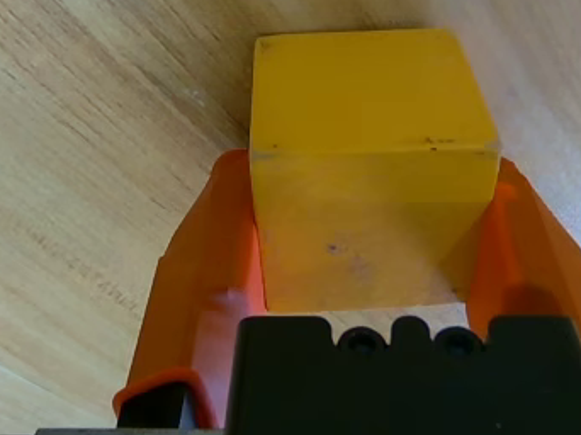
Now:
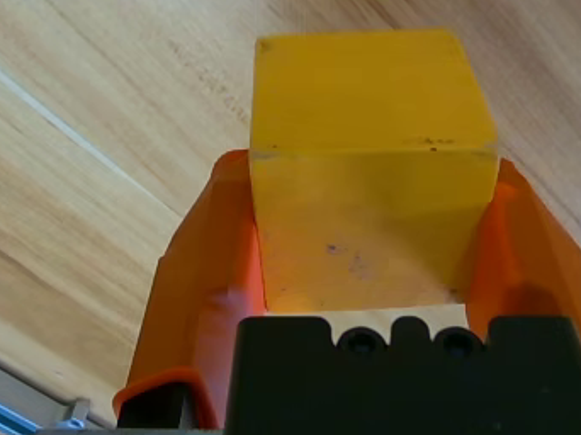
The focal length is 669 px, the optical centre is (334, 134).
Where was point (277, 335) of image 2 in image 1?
on the gripper
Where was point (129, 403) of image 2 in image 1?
on the gripper
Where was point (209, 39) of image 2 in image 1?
[79, 232]
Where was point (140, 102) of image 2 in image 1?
out of view
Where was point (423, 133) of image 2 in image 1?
moved
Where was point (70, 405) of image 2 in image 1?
out of view
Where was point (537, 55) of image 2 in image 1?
hidden
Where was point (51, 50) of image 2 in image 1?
out of view
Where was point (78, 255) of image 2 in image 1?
out of view
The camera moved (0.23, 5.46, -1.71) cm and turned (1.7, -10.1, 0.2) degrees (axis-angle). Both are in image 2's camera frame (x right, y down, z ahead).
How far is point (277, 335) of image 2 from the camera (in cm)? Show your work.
Same point in image 1: it moves with the camera, so can't triangulate
Depth by eye ≈ 8.0 cm
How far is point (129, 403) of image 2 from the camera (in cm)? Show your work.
Same point in image 1: it moves with the camera, so can't triangulate
Depth by eye ≈ 8.7 cm
